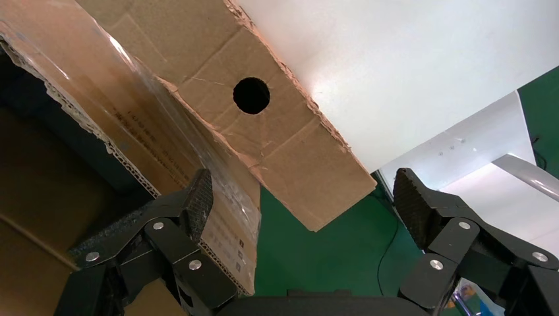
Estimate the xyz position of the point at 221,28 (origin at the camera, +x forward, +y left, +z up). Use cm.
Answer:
(12.3, 2.5, 5.7)

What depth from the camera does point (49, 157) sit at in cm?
41.7

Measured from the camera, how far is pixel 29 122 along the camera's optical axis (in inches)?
15.94

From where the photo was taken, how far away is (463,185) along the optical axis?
0.85 m

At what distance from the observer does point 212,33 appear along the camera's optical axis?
0.12 m

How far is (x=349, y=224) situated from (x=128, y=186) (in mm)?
1032

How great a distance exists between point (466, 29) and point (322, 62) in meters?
0.18

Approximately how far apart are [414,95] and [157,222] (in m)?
0.38

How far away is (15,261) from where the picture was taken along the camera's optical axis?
1.142 ft

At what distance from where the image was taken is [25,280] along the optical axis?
34.7cm

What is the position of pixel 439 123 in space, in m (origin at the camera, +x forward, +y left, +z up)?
(0.412, -0.230, 0.055)

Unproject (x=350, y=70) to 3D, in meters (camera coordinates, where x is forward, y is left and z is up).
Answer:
(0.360, -0.088, 0.115)

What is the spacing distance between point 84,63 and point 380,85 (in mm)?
322

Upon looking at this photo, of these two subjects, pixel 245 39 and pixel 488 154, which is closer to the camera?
pixel 245 39

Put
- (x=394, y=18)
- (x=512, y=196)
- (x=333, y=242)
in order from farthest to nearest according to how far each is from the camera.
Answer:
(x=333, y=242)
(x=512, y=196)
(x=394, y=18)

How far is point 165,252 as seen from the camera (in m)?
0.09

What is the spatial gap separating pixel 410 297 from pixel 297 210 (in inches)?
3.80

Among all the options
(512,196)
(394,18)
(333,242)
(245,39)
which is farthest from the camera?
(333,242)

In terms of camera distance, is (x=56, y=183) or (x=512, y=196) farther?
(x=512, y=196)

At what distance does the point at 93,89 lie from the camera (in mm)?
197

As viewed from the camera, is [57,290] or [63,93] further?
[57,290]

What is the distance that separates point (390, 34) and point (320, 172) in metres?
0.27

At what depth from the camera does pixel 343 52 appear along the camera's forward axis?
0.35 metres
